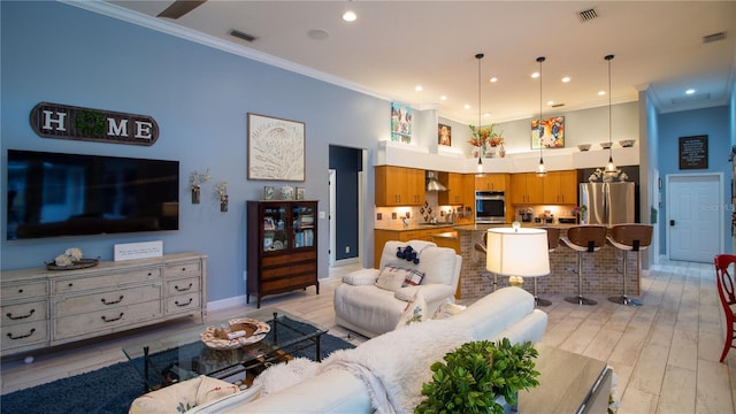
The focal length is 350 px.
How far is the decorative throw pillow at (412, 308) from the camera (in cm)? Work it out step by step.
Opposite edges: (418, 291), (398, 328)
True size ≈ 25.2 cm
Size in pixels = √((418 − 398)² + (328 − 291)²) = 42 px
Distance = focal length × true size ÷ size in pixels = 350 × 25.2 ÷ 42 = 210.0 cm
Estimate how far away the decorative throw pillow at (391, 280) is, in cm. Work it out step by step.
Opposite edges: (379, 273), (403, 282)
True size ≈ 27.8 cm
Size in pixels = √((403 − 379)² + (282 − 273)²) = 26 px
Distance = focal length × true size ÷ size in pixels = 350 × 27.8 ÷ 26 = 374.2 cm
